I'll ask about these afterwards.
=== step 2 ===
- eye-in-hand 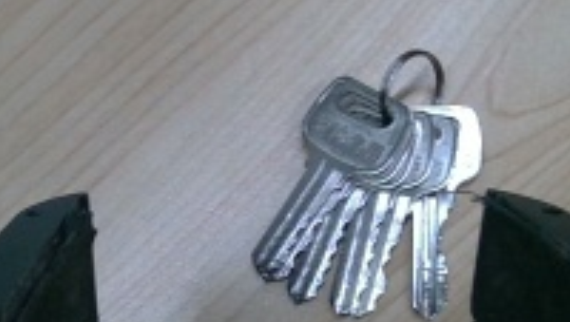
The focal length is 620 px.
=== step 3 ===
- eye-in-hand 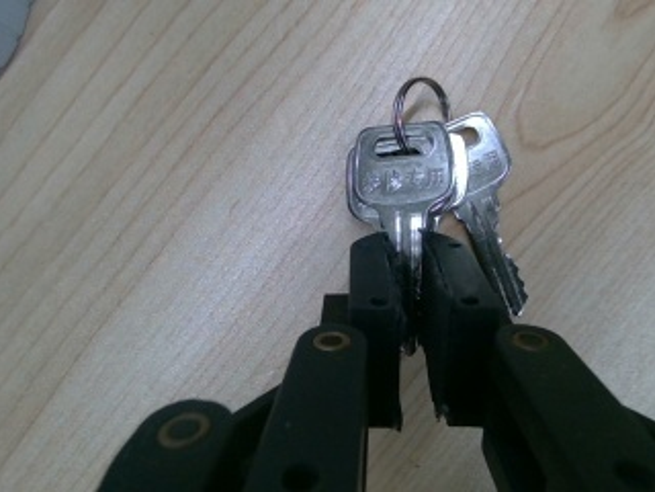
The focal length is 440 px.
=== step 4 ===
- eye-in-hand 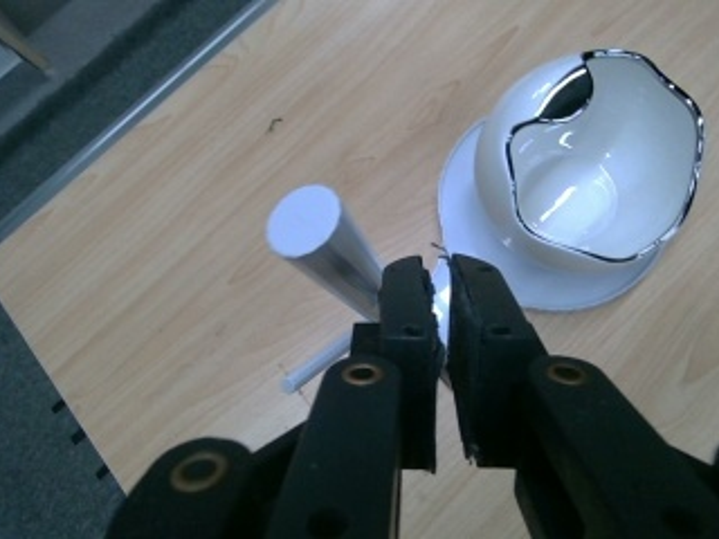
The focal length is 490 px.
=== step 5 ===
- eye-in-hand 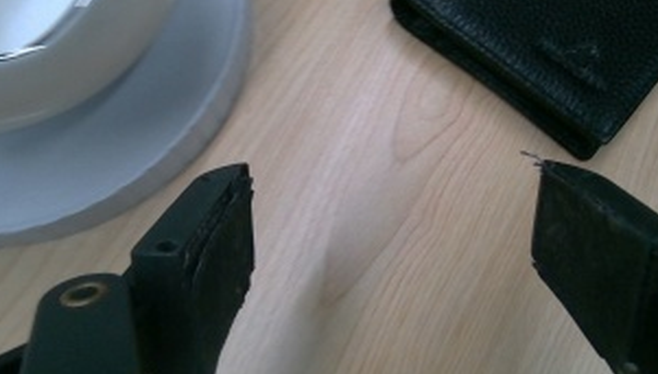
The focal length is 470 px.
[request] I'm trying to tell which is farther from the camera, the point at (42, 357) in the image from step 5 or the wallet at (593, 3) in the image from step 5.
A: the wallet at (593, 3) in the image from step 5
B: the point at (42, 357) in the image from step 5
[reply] A
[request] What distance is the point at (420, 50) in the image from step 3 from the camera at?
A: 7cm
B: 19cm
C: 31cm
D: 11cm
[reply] D
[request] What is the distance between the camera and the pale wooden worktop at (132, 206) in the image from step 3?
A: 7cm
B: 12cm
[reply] B
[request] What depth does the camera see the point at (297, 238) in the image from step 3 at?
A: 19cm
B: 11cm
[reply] B
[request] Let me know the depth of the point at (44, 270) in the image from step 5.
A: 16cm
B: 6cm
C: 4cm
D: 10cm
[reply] A
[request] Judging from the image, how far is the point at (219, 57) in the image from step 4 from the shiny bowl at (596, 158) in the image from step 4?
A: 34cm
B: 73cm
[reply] A
